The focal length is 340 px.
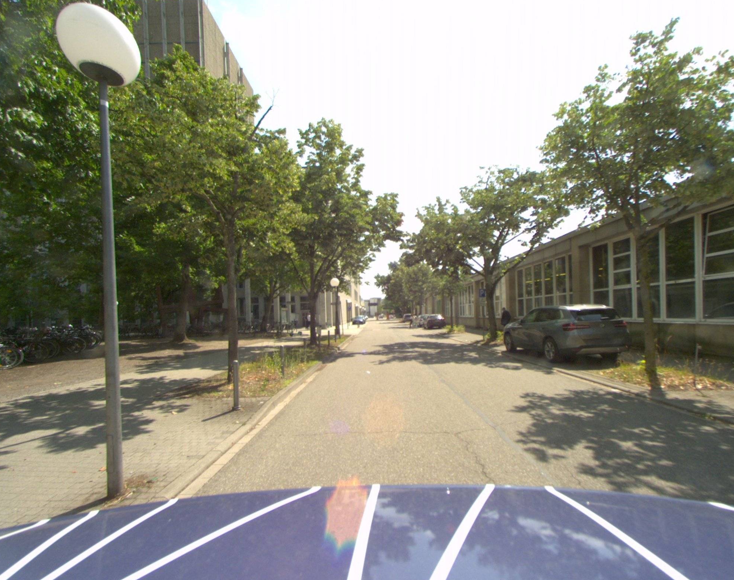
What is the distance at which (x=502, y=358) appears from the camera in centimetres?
1202

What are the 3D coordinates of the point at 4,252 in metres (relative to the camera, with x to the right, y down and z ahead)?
(-24.86, -2.47, 24.29)

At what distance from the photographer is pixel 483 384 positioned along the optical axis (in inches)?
298

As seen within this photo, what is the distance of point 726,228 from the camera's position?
8707mm

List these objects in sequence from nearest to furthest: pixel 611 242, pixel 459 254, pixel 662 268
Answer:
pixel 662 268 < pixel 611 242 < pixel 459 254

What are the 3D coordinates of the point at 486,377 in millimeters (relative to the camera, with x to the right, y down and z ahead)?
(3093, 2257, 8406)

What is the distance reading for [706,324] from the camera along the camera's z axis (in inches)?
354

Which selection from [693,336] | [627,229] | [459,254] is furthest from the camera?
[459,254]

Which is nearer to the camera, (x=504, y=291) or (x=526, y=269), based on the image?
(x=526, y=269)

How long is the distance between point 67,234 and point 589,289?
35.7m

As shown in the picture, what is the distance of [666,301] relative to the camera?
33.7 feet

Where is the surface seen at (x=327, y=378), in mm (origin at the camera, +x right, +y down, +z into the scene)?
(-1050, 2421, 9048)

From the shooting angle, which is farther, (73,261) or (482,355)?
(73,261)

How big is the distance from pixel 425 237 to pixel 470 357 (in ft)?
23.3

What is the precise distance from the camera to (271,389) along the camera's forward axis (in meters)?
7.42

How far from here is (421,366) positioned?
34.8 ft

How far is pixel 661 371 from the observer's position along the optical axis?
728 cm

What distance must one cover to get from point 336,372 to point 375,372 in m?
1.21

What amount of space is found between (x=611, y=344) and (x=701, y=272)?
138 inches

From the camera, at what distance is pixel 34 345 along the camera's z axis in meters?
11.1

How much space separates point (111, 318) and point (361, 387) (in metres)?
51.7

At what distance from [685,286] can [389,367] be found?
9.04 m

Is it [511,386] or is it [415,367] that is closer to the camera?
[511,386]
